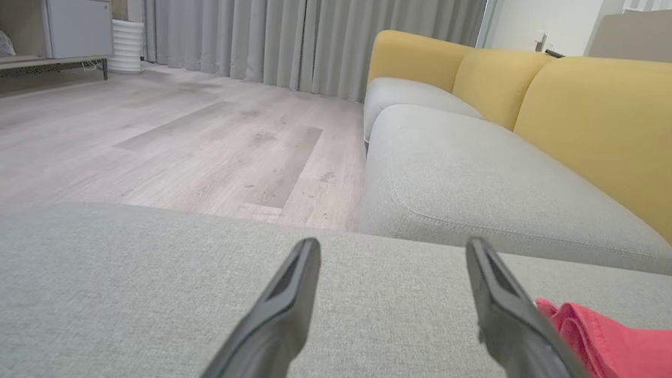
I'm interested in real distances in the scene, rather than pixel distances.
As the crow flies, the point at (x=434, y=25) to the point at (x=334, y=78) is 39.6 in.
The camera's distance to the point at (x=308, y=47) comes out to 134.9 in.
Measured from the camera, the point at (x=434, y=25) is 128.9 in away.
The point at (x=334, y=78) has a depth from the camera of 137.7 in.
